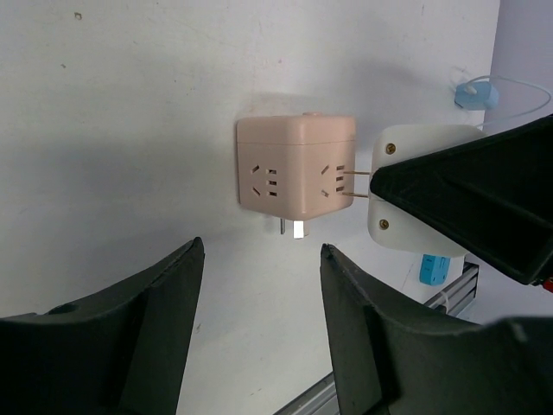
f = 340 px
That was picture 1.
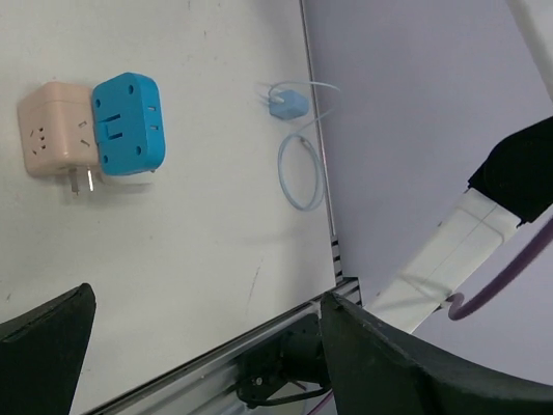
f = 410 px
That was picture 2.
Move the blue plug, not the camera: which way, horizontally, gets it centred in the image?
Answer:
right
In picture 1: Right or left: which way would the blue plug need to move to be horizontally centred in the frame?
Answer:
left
